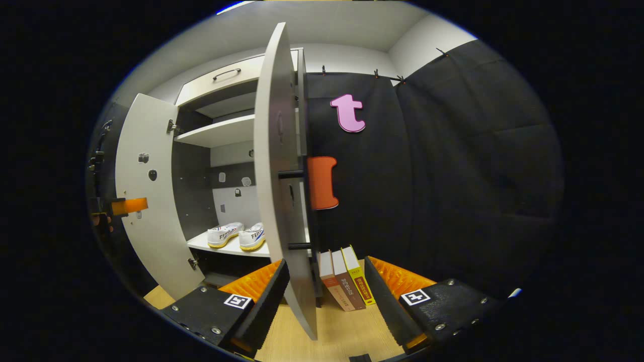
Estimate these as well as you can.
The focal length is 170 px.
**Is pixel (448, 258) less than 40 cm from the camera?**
Nope.

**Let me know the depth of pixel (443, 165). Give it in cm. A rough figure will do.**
Around 71 cm.

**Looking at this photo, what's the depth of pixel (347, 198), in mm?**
Roughly 844 mm from the viewpoint.

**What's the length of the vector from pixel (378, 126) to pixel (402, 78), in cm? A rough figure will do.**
Estimated: 58 cm.

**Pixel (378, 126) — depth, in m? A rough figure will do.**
Looks like 0.84 m.

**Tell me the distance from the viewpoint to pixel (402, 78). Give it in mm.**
The camera is 824 mm from pixel (402, 78).

